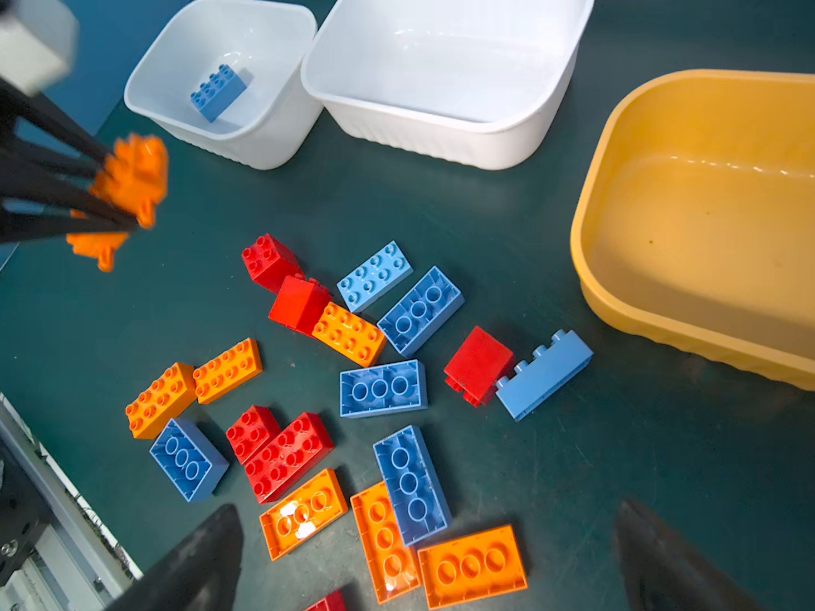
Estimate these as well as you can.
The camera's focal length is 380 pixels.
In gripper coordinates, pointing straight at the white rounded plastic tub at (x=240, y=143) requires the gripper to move up.
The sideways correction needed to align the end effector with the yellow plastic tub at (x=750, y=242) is 23 centimeters to the right.
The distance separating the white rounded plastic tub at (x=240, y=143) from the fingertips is 40 centimeters.
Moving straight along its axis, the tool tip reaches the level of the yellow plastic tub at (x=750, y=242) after 20 centimeters.
